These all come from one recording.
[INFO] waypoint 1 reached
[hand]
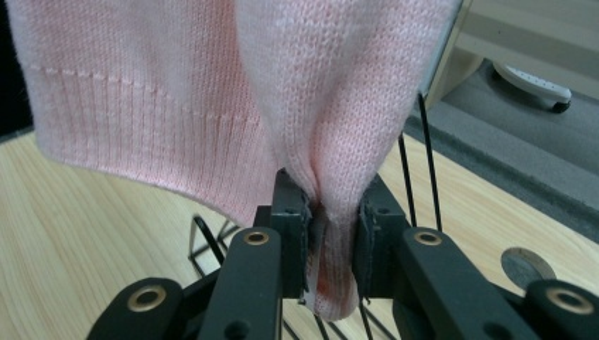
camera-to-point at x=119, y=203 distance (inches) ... 13.5
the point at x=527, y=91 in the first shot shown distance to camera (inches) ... 57.0
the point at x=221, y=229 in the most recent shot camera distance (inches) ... 12.7
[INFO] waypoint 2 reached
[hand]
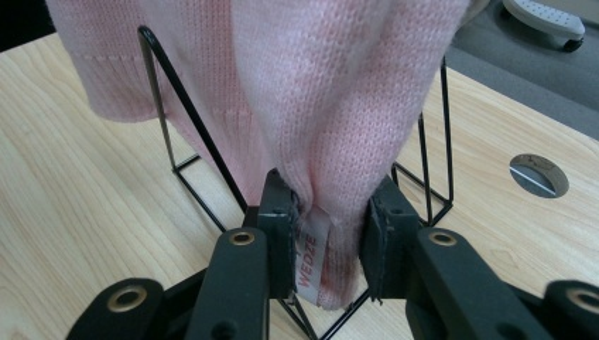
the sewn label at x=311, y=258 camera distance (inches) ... 4.0
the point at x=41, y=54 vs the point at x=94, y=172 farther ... point at x=41, y=54
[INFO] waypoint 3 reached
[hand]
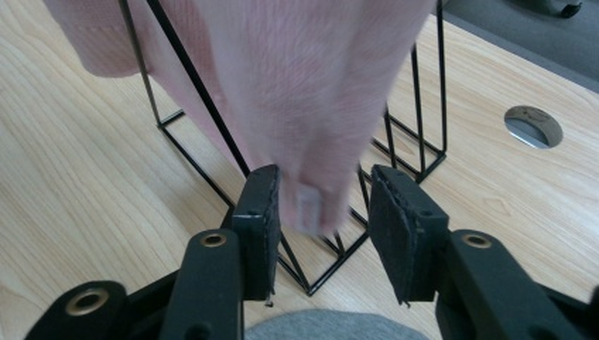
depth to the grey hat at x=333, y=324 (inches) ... 7.3
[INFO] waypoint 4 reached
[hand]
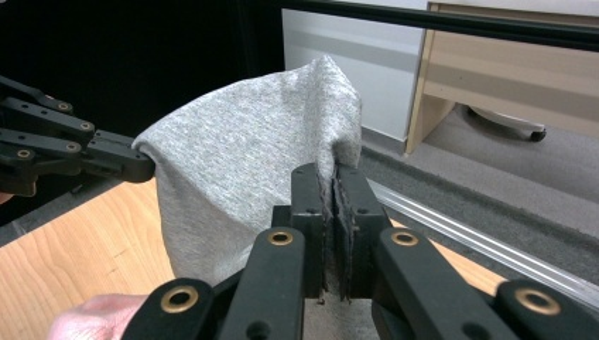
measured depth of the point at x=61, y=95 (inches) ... 44.1
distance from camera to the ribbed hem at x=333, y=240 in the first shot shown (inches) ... 3.7
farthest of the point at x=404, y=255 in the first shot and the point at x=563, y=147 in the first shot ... point at x=563, y=147 in the first shot
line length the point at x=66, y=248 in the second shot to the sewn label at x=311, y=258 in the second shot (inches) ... 9.2
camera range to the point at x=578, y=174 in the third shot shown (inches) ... 9.8
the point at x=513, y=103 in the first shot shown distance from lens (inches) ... 58.1
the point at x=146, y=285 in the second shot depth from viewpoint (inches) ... 2.4
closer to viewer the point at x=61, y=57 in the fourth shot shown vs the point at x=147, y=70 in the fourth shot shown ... point at x=61, y=57 in the fourth shot shown
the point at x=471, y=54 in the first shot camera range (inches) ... 56.9
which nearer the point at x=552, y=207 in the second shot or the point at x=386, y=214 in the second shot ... point at x=386, y=214 in the second shot
